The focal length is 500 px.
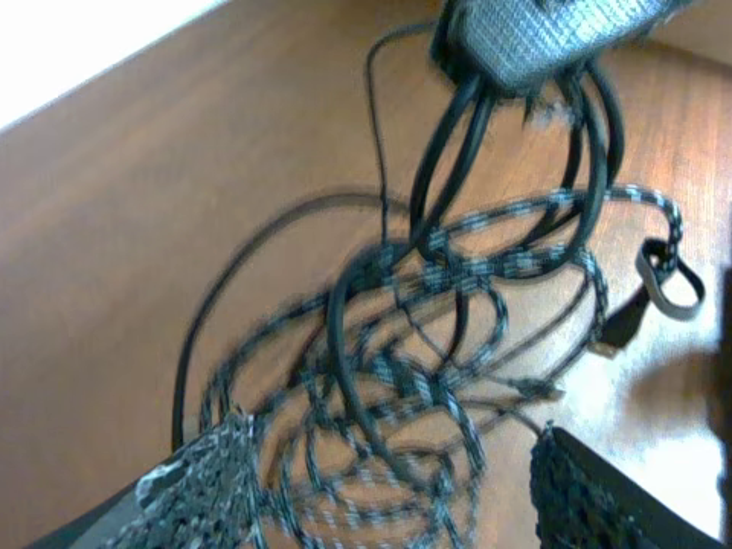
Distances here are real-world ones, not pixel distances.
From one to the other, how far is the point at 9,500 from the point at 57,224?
236 millimetres

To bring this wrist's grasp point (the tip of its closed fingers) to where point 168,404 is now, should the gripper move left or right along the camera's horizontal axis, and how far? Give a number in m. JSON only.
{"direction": "left", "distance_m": 0.145}

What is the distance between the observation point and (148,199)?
1.581ft

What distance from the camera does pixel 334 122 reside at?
1.884 feet

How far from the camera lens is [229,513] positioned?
0.283 ft

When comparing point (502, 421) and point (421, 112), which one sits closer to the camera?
point (502, 421)

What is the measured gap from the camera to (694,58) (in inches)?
29.43

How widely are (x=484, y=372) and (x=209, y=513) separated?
0.333 m

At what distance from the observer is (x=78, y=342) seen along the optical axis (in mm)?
386

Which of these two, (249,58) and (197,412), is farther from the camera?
(249,58)

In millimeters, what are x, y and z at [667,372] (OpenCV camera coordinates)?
(253, 83, 397)

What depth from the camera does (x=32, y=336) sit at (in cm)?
38.8

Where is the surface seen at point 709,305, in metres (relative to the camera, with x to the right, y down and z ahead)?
(0.325, 0.030, 0.444)

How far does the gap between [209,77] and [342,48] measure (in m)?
0.185

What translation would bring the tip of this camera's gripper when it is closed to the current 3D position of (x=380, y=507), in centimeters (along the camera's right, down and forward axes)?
(0.4, 11.9, 22.9)

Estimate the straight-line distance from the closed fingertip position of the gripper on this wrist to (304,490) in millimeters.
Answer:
262

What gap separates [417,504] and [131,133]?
463 mm

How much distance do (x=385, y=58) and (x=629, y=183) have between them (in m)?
0.356

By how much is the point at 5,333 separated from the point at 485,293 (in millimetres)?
380

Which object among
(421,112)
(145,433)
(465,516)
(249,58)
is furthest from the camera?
(249,58)

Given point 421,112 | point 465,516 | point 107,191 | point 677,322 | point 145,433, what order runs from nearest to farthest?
point 465,516 < point 145,433 < point 677,322 < point 107,191 < point 421,112

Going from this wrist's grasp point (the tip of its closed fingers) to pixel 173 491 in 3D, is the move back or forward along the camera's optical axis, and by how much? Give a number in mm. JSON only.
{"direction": "back", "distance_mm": 27}

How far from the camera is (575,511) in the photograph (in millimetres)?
79

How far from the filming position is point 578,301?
0.436m

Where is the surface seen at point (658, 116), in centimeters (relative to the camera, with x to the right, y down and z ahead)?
(39.3, -21.2, 63.6)

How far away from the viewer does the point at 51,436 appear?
0.342 metres
